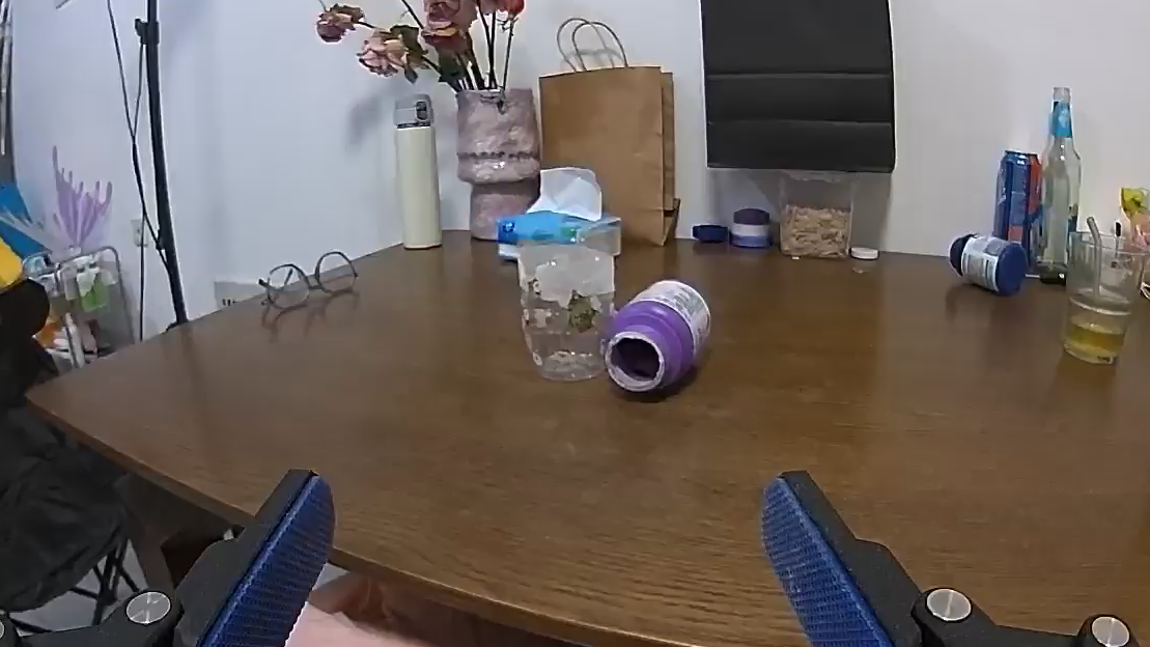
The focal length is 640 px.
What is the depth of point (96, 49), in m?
1.568
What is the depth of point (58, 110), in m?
1.752
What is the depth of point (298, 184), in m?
1.314
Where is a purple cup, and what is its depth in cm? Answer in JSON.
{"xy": [653, 338], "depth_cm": 41.3}
